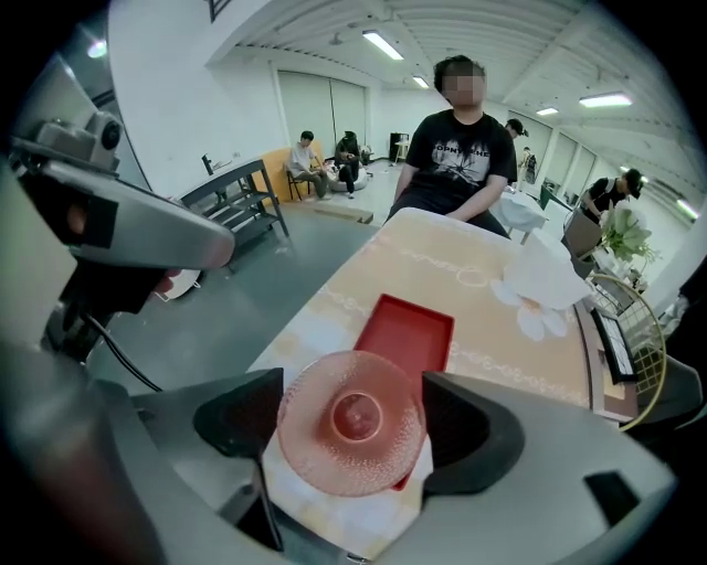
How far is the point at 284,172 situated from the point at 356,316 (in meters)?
2.96

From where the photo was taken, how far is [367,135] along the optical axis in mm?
3476

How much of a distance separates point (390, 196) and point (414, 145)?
2.16 meters

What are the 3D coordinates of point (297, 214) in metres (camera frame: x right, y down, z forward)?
(-0.710, -0.898, 1.950)

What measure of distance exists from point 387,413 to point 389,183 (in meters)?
3.75

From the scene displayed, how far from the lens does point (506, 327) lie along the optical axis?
0.19m

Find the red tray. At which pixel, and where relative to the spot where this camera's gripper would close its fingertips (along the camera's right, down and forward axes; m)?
(418, 323), offset (0.089, -0.004, 0.097)

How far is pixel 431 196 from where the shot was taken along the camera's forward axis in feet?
2.15

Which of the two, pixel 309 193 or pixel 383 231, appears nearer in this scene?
pixel 383 231

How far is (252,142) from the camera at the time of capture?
5.799ft

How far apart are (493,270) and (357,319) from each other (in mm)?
276

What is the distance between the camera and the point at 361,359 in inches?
3.65

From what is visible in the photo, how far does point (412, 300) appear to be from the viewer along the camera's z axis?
0.766 feet

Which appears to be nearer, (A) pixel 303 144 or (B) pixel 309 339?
(B) pixel 309 339

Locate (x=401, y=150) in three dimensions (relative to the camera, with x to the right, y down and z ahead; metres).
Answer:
(1.313, -3.754, 3.791)

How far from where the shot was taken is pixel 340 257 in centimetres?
133.8

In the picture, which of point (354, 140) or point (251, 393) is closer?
point (251, 393)

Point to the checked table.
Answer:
[519, 352]

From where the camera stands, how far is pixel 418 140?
23.37 inches
